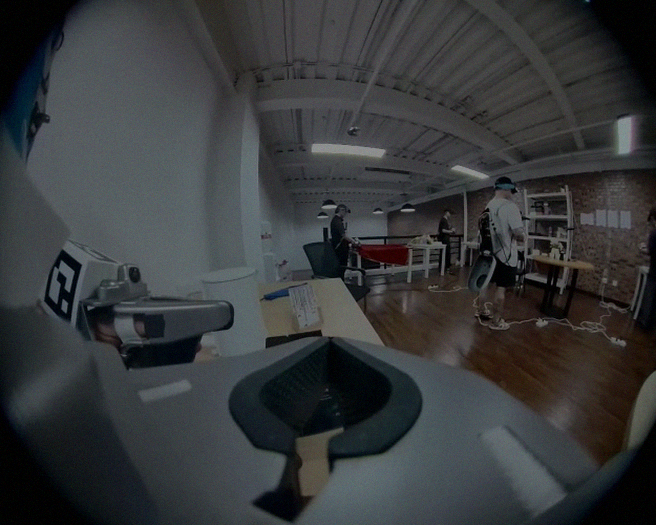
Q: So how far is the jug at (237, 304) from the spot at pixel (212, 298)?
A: around 0.06 m
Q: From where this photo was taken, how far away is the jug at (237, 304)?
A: around 0.33 m
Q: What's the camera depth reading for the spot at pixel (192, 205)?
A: around 0.94 m
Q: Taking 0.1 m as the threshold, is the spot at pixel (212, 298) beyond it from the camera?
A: yes
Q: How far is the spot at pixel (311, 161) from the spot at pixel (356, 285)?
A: around 2.98 m
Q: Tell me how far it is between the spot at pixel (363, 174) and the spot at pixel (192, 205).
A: around 4.19 m
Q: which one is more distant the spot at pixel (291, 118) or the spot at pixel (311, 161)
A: the spot at pixel (311, 161)
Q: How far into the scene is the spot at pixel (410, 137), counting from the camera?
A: around 2.51 m
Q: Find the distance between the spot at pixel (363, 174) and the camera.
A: around 4.01 m
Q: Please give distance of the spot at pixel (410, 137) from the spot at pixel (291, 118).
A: around 2.38 m
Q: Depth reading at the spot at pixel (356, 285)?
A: around 1.93 m
